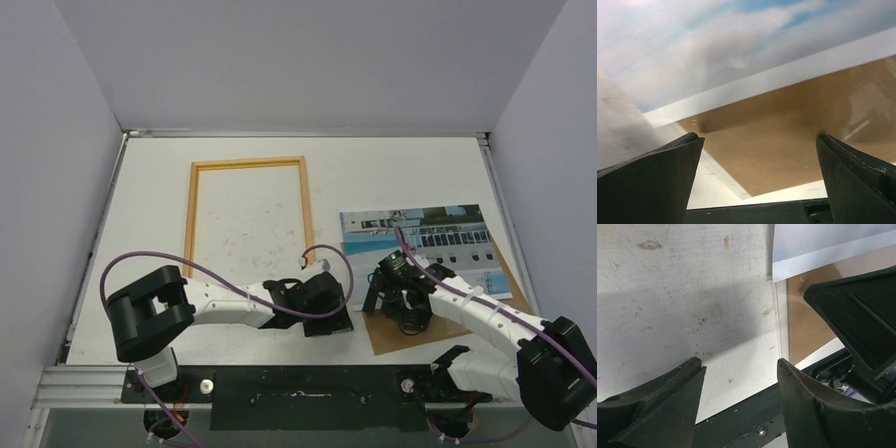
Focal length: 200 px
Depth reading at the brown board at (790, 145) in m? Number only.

0.151

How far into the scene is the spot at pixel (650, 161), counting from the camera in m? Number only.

0.092

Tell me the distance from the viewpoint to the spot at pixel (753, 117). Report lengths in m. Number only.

0.141

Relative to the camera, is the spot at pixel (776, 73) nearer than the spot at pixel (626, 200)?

No.

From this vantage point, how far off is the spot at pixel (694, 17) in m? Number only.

0.107

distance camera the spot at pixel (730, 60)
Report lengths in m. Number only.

0.119

